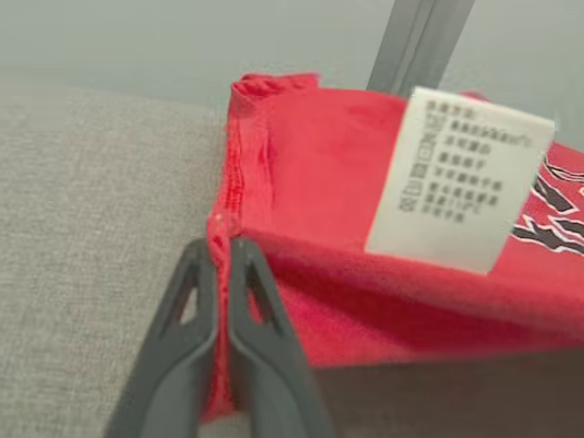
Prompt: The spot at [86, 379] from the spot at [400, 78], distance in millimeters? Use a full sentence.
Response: The straight-line distance between the spot at [86, 379] and the spot at [400, 78] is 571 mm.

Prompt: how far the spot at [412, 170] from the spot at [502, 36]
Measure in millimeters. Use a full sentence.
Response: The distance from the spot at [412, 170] to the spot at [502, 36] is 582 mm.

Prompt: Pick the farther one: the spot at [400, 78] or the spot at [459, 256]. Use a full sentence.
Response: Of the pair the spot at [400, 78] and the spot at [459, 256], the one farther out is the spot at [400, 78].

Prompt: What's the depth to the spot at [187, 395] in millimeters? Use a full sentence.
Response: Looking through the camera, the spot at [187, 395] is about 69 mm away.

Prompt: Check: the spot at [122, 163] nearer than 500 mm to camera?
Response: yes

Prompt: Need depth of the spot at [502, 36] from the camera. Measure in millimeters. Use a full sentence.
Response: Looking through the camera, the spot at [502, 36] is about 620 mm away.

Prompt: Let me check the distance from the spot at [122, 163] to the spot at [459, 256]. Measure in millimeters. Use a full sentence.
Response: The vector from the spot at [122, 163] to the spot at [459, 256] has a length of 181 mm.

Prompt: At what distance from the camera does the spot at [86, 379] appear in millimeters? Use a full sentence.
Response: The distance from the camera to the spot at [86, 379] is 154 mm.

